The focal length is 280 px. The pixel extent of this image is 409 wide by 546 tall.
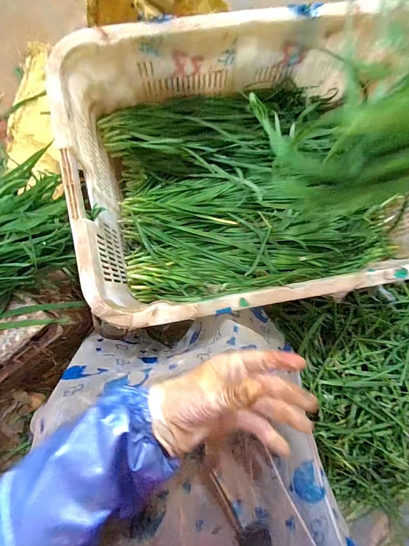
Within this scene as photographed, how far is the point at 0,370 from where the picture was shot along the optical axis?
0.522 m

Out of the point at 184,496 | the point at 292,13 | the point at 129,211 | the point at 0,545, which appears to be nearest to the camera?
the point at 0,545

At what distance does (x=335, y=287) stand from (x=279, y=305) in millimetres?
229

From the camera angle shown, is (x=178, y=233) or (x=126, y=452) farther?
(x=178, y=233)

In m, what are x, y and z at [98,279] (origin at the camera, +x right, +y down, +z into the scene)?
(-0.171, 0.014, 0.472)

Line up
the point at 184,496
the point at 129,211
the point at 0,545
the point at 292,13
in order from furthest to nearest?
the point at 129,211 → the point at 292,13 → the point at 184,496 → the point at 0,545

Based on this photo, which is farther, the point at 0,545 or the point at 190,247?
the point at 190,247

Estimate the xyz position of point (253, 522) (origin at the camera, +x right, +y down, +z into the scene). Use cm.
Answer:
(5.3, 27.5, 28.6)

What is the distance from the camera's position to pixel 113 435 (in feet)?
0.704

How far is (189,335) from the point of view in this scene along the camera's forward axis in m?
0.615

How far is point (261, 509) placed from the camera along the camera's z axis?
0.945 feet

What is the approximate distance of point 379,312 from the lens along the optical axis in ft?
2.149

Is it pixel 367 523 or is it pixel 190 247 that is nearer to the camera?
pixel 190 247

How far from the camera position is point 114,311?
0.443 meters

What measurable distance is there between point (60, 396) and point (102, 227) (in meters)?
0.305

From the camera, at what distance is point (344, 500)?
2.254 feet

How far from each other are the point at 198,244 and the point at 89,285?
246mm

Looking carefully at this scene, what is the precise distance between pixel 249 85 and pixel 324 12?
0.170 meters

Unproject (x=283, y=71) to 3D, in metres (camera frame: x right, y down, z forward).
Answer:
(0.162, -0.401, 0.595)

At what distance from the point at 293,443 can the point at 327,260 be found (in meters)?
0.413

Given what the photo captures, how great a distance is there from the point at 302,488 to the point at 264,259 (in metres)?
0.399

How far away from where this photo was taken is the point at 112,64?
1.717ft

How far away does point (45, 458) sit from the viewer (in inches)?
8.85
